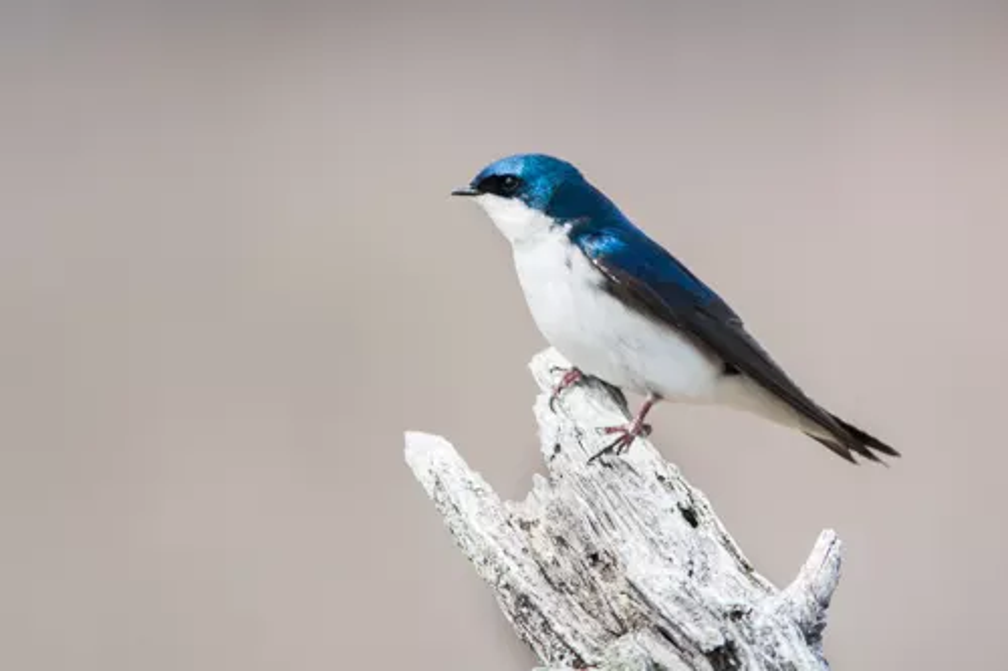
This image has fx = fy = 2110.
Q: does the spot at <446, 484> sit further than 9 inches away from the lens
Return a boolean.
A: true
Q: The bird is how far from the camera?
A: Roughly 22.0 inches from the viewpoint.
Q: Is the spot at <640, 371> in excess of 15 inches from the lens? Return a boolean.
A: true
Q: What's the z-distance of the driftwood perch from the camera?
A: Maybe 19.8 inches.
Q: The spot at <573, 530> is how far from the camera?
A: Around 20.4 inches.
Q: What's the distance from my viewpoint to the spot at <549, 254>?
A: Somewhere near 22.3 inches.
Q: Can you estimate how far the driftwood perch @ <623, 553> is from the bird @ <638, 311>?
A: 3.2 inches
